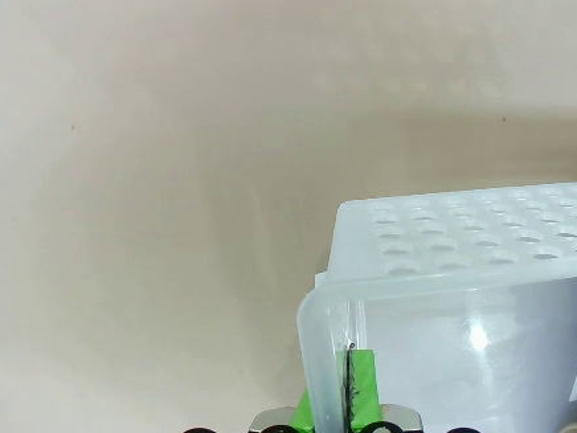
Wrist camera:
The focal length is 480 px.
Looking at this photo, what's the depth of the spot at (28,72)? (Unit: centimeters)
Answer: Around 19.6 centimeters.
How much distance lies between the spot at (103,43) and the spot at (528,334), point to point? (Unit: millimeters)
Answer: Around 228 millimeters.
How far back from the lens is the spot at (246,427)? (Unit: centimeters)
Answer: Around 25.2 centimeters.
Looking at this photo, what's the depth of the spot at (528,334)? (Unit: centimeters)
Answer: Around 19.6 centimeters.
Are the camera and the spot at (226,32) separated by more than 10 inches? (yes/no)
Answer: No.
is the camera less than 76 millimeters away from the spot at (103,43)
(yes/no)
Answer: No.
